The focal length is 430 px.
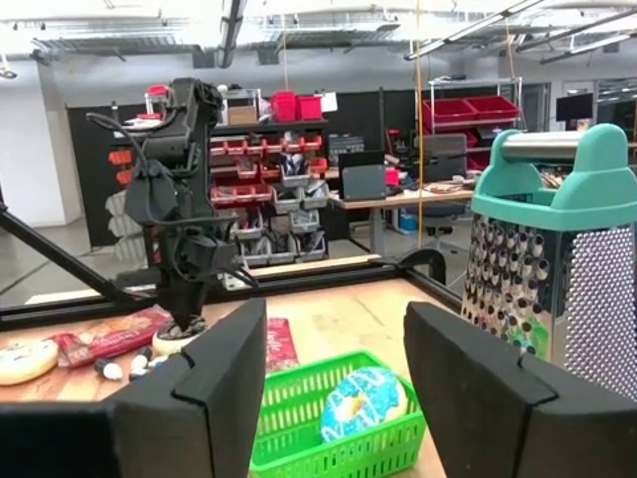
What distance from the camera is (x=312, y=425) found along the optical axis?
0.39 m

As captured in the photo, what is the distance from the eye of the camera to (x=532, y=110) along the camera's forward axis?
523.6 centimetres

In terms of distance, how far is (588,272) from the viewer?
314 mm

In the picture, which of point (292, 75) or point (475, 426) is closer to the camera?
point (475, 426)

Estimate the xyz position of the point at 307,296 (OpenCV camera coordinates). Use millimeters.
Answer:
(-21, 100, 747)

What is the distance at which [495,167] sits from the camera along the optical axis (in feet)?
1.32

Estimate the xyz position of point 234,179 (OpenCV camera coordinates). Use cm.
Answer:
(-46.8, -32.5, 234.9)

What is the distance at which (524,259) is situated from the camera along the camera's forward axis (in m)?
0.34

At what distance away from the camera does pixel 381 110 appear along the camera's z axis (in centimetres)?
498.5

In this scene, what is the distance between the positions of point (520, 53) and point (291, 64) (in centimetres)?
270.2

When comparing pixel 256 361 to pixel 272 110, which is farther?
pixel 272 110

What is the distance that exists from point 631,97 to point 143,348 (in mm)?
6346

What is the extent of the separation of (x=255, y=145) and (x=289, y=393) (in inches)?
80.17

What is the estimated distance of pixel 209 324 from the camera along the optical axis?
2.136 ft

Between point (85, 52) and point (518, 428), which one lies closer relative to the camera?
point (518, 428)

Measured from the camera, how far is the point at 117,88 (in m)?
4.88

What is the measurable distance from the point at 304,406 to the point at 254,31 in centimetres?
502.4

